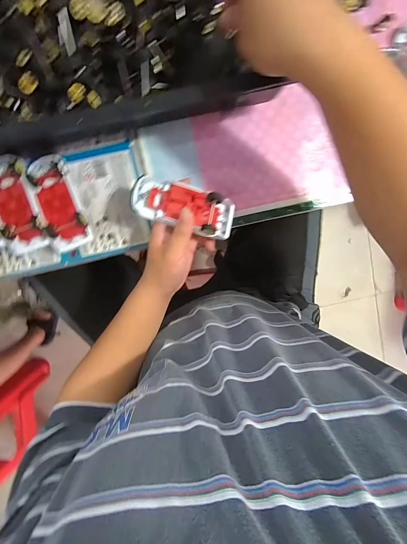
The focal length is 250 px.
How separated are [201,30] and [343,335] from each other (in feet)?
3.964

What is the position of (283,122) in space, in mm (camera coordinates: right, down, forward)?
(116, -218, 367)

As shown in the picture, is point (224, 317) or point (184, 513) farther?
point (224, 317)

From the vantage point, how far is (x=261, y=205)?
15.33 inches

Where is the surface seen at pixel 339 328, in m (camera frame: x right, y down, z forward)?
(0.632, 0.261, 1.171)

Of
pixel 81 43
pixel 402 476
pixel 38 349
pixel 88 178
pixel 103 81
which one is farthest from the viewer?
pixel 38 349

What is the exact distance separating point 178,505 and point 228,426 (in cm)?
6.3

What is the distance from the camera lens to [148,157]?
368 mm

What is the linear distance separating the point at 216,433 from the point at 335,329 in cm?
115.9

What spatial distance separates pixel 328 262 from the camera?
121.5 centimetres

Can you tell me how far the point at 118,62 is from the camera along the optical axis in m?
0.288

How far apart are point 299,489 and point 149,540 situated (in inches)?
3.91

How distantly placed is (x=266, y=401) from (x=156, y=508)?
0.110 metres

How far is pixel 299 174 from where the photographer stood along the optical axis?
380mm

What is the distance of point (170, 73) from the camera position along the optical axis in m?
0.315

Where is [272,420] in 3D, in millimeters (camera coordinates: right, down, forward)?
(54, 118, 200)

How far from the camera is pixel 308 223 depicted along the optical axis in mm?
512

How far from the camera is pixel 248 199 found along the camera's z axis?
38.5 centimetres

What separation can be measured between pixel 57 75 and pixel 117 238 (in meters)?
0.200

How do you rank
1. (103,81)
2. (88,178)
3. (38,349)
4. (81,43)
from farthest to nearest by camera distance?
(38,349)
(88,178)
(103,81)
(81,43)

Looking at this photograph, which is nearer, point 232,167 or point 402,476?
point 402,476

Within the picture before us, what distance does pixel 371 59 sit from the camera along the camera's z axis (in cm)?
20.1

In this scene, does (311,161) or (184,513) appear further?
(311,161)
